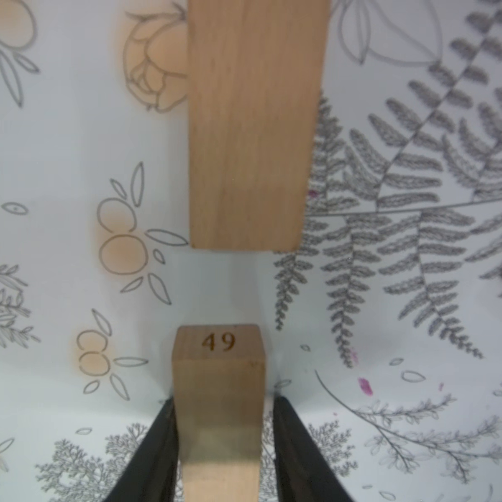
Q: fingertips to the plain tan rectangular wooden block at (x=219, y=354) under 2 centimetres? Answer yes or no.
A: no
